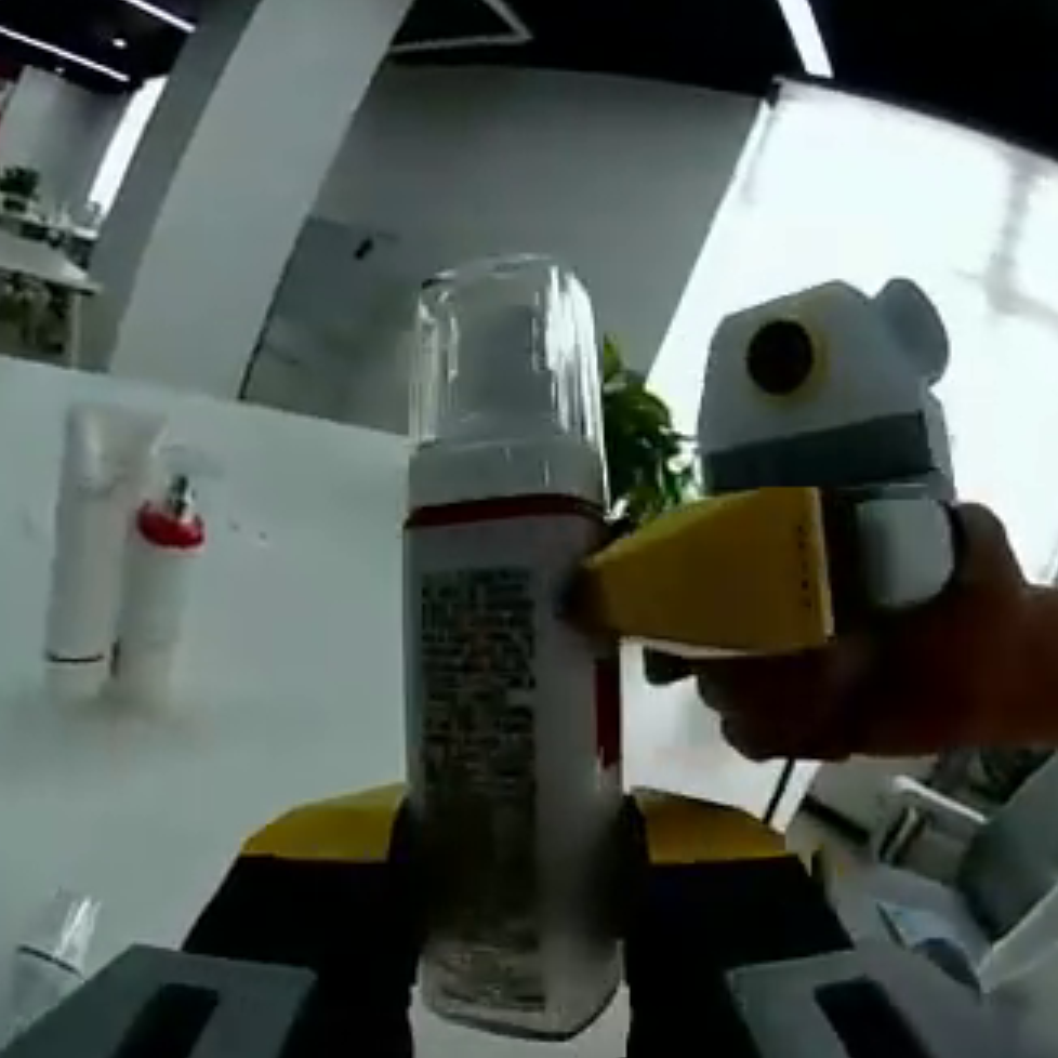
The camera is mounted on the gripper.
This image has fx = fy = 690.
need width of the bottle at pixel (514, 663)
1.2 in

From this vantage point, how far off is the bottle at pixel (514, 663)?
Somewhere near 3.6 in.

